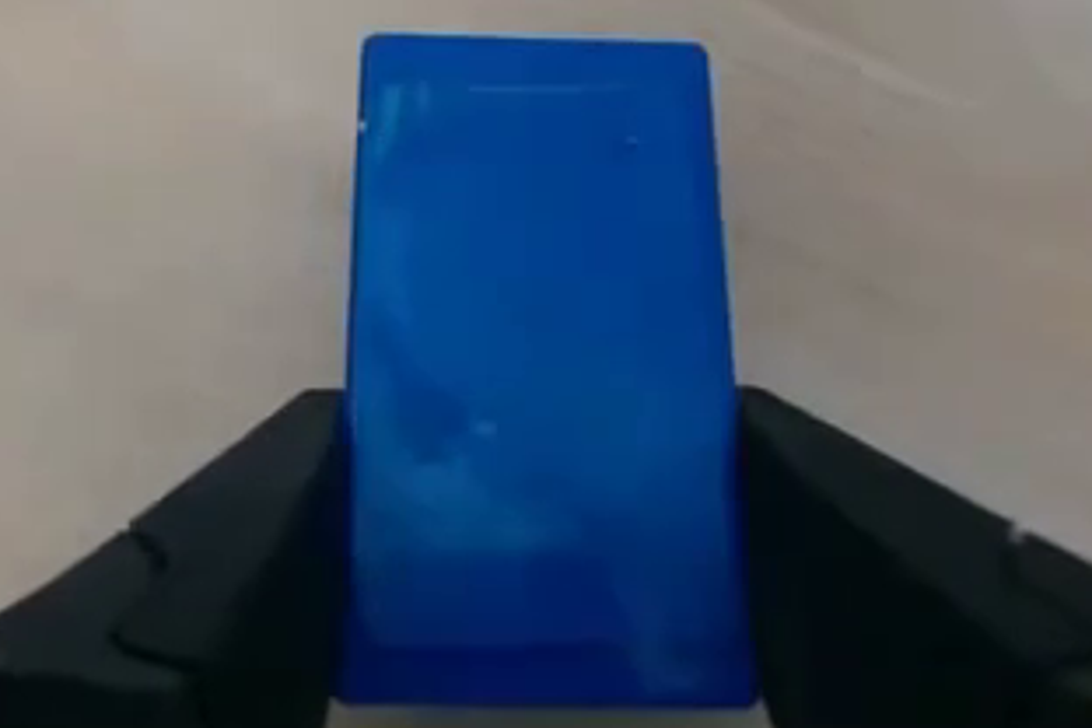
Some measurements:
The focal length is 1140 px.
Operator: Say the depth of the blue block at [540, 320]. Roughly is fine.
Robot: I'd say 10 centimeters.
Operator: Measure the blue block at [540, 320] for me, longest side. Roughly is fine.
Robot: About 6 centimeters, I think.
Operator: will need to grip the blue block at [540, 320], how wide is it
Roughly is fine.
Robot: roughly 3 centimeters
